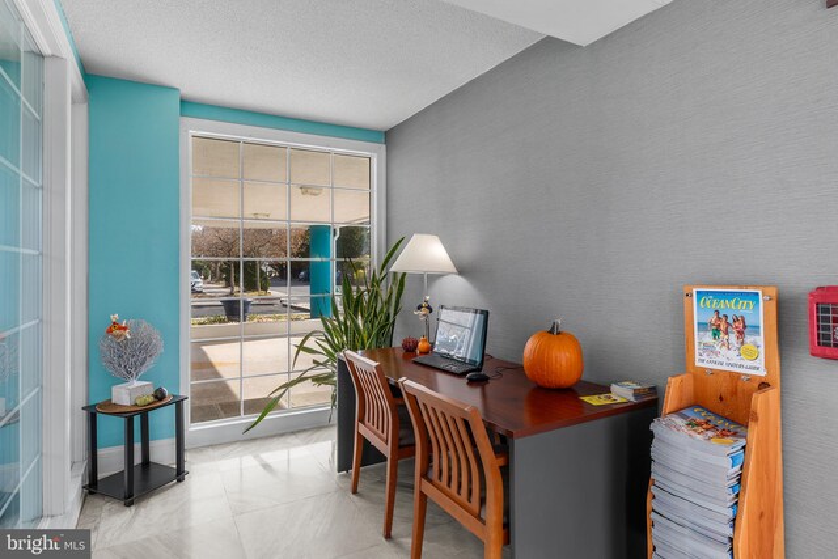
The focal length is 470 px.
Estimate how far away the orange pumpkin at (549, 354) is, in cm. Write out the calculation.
Edges: (554, 320), (554, 389)
Physical span ≈ 31.5 cm
Span in pixels = 389 - 320 = 69 px
Depth = focal length · physical span / span in pixels = 470 · 31.5 / 69 = 214.6 cm
